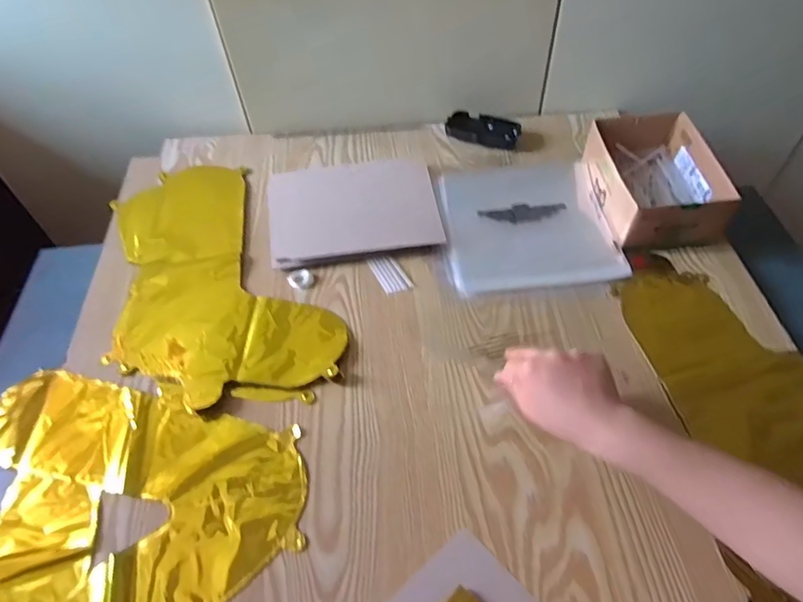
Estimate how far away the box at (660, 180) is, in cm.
65.3
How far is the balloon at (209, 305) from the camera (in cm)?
63.8
